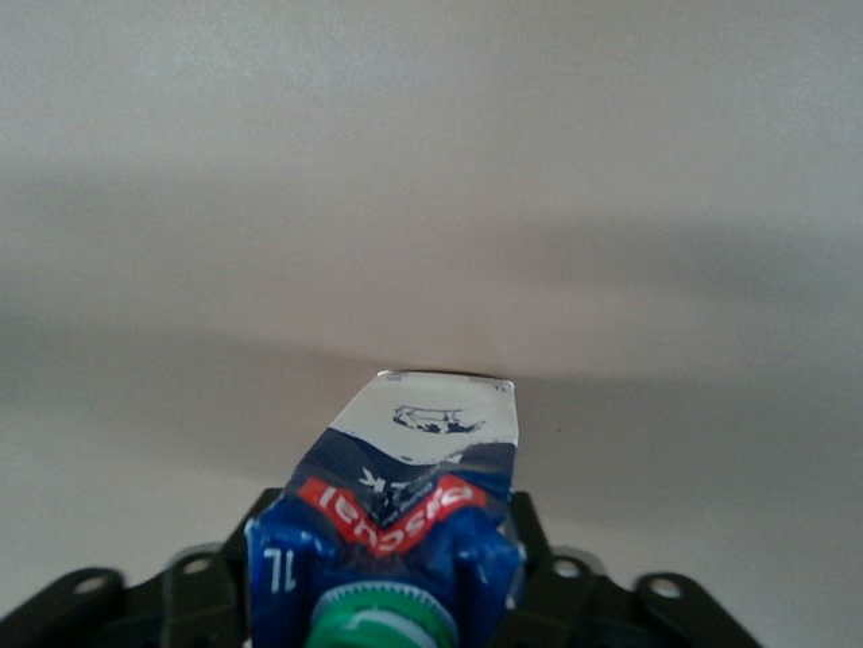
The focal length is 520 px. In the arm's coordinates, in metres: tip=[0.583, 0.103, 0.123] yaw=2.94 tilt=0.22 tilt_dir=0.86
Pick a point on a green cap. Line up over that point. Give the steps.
Green cap: pixel (367, 613)
Going straight down, the gripper lands at: (405, 496)
Gap right in the picture: about -0.001 m
Gap up in the picture: about 0.005 m (measured parallel to the ground, though from here the point appears below the landing spot)
Picture right, in the arm's axes = (cos(yaw), sin(yaw)) = (cos(2.94), sin(2.94)) = (-0.980, 0.200)
Picture up, in the arm's axes = (-sin(yaw), cos(yaw)) = (-0.200, -0.980)
Move = gap right * picture right + gap up * picture up = -0.001 * (-0.980, 0.200) + 0.005 * (-0.200, -0.980) = (0.000, -0.005) m
New position = tip + move = (0.583, 0.103) + (0.000, -0.005) = (0.583, 0.098) m
Distance to move = sqrt(0.000^2 + (-0.005)^2) = 0.005 m
Lined up already (within 0.02 m)? 0.005 < 0.02, so yes
